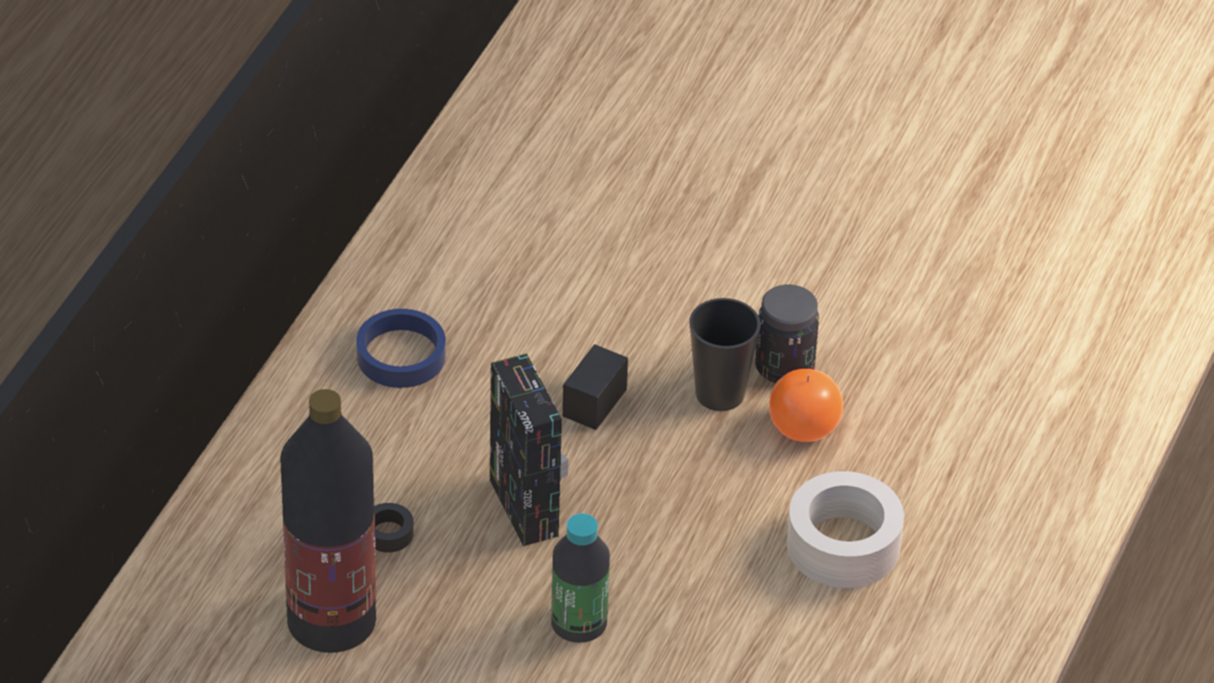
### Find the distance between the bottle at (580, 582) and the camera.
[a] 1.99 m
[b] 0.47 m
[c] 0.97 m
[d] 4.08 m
[d]

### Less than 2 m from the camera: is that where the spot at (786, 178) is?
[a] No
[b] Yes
[a]

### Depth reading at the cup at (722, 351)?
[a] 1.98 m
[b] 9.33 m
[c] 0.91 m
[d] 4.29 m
[d]

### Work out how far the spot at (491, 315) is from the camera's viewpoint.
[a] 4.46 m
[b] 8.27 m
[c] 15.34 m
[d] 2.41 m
[a]

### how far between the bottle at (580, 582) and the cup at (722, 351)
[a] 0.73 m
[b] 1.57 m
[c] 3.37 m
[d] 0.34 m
[d]

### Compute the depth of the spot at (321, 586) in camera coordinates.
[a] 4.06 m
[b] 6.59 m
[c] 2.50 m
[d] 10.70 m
[a]

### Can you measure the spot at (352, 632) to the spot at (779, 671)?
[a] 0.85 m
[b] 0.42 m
[b]

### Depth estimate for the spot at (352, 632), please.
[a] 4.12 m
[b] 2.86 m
[a]

